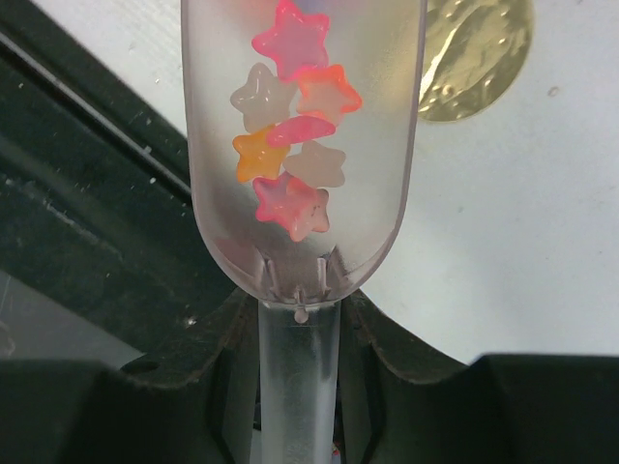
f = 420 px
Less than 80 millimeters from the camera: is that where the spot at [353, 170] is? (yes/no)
No.

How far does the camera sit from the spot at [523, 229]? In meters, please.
The depth is 0.291 meters.

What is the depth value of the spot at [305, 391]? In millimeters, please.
Its depth is about 123 millimeters.

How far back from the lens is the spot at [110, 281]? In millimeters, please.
298 millimeters, roughly.

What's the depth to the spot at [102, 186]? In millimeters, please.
261 millimeters or so.

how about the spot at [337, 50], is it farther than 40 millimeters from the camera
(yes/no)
Yes.

